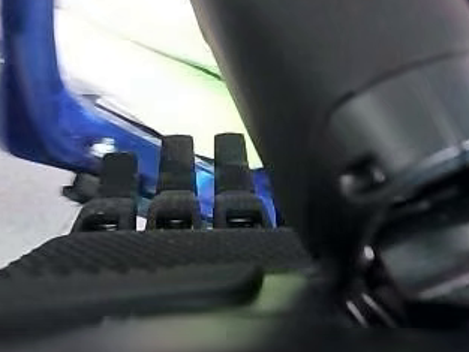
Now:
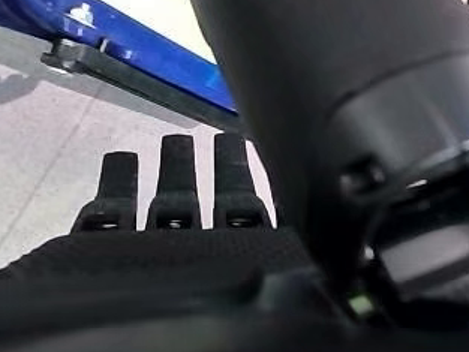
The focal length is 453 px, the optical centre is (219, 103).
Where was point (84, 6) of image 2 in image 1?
[106, 140]
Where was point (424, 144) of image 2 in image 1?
on the gripper
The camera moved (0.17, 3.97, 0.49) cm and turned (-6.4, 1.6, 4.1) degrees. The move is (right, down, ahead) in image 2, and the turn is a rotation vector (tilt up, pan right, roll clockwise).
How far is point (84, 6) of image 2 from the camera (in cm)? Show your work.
In image 1: (106, 140)
Lens distortion: small
Corrected for the turn = (106, 140) rotated by (6.4, -1.6, -4.1) degrees = (94, 98)
Disparity in y = 98 - 6 = 92 px
Pixels from centre = 98 - 103 = -5 px
Depth = (focal length * move down - pixels from centre * move ahead) / disparity = (453 * 3.97 - (-5) * 0.49) / 92 = (1798.41 - (-2.45)) / 92 = 1800.86 / 92 = 19.6 cm
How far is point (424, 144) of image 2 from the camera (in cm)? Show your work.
In image 1: it moves with the camera, so can't triangulate
Estimated depth ≈ 4.9 cm
